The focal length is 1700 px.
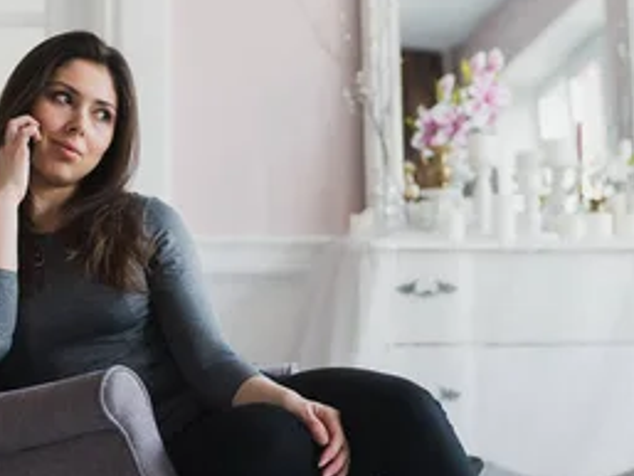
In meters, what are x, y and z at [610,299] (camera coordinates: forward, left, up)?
(3.56, -0.61, -0.13)

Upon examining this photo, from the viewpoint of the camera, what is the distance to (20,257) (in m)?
2.40

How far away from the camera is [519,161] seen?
12.7 ft

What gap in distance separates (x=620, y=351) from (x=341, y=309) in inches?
22.8

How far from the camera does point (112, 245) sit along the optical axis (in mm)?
2357

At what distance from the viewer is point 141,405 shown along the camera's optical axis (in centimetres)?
206

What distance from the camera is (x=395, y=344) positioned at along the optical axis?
11.4ft

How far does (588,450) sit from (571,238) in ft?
1.57

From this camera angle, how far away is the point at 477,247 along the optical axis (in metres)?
3.51

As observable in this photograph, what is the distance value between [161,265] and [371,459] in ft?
1.43

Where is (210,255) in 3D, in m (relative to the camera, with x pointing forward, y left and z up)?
(3.84, 0.24, -0.04)

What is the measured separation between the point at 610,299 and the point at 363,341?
0.53 m

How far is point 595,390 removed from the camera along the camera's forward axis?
11.6 ft

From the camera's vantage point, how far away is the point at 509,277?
11.6 ft

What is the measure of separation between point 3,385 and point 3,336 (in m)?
0.15

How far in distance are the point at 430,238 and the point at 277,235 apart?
1.30 ft

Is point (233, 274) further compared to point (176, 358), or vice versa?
point (233, 274)

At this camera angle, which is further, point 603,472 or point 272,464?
point 603,472

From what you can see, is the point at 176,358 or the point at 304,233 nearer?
the point at 176,358

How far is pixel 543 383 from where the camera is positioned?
351 cm

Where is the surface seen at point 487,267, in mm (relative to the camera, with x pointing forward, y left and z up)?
(3518, -350, -60)
